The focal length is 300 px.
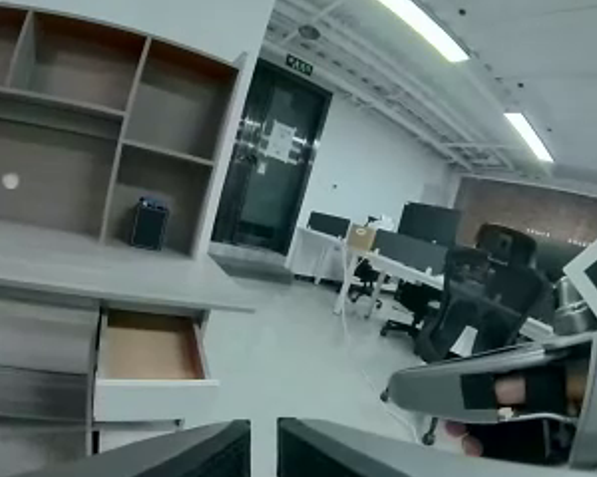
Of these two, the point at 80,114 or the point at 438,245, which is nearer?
the point at 80,114

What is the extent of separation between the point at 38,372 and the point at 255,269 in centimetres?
295.7

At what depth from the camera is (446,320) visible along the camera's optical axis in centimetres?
149.5

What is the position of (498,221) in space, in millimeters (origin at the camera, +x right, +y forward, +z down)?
(3319, 4646, -344)

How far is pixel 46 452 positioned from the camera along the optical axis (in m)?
0.599

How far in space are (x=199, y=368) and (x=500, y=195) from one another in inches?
220.81

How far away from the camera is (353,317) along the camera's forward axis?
3.214m

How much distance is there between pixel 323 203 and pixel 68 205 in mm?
3606

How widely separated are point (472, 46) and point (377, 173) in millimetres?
2242

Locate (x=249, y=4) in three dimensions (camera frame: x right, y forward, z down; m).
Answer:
(-0.135, 0.851, -0.759)

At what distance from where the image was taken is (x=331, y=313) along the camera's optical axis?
121.83 inches

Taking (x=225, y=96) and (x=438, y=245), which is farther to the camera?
(x=438, y=245)

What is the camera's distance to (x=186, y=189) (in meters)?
0.874

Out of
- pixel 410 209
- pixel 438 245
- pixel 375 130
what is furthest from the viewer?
pixel 375 130

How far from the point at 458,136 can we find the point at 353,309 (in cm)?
309.5

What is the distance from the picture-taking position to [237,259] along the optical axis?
3598 millimetres

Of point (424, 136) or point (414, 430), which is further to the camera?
point (424, 136)

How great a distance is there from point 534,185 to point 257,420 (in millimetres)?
5283

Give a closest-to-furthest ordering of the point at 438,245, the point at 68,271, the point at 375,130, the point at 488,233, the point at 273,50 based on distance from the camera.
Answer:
the point at 68,271 → the point at 488,233 → the point at 438,245 → the point at 273,50 → the point at 375,130

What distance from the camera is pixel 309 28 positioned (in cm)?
237.9

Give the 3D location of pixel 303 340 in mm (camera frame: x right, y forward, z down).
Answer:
(47, 2193, 776)

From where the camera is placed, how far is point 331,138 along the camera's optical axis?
13.212ft

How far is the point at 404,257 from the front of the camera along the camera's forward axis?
2.587 meters
